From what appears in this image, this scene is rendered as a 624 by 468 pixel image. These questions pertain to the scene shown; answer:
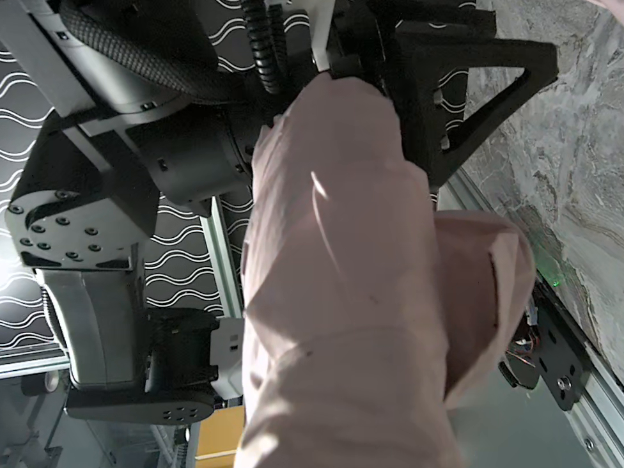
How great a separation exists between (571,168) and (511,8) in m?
0.18

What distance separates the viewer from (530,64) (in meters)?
0.19

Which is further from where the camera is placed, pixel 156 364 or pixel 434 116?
pixel 156 364

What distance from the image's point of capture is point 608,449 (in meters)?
0.35

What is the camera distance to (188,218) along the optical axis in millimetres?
709

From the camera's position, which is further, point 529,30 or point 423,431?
point 529,30

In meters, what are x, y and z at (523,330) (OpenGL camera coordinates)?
(0.228, -0.096, -0.444)

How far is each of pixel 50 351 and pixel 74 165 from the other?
0.71 meters

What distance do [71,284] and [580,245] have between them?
402 mm

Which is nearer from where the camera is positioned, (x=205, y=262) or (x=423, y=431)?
(x=423, y=431)

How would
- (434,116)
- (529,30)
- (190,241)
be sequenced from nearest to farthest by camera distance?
(434,116) < (529,30) < (190,241)

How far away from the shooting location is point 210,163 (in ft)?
0.74

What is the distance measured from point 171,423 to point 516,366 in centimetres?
36.8

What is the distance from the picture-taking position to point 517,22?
0.41 meters

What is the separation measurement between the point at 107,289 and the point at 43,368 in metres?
0.62

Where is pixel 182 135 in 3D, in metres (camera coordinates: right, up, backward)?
(-0.064, 0.047, -0.222)

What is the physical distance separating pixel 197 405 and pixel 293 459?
1.250ft

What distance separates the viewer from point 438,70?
183mm

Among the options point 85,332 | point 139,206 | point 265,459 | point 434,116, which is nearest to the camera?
point 265,459

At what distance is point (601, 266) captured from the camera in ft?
1.10

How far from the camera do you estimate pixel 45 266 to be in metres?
0.29

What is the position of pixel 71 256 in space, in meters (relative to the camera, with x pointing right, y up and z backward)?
(-0.145, -0.012, -0.282)

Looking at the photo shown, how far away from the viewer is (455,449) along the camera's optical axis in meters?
0.07
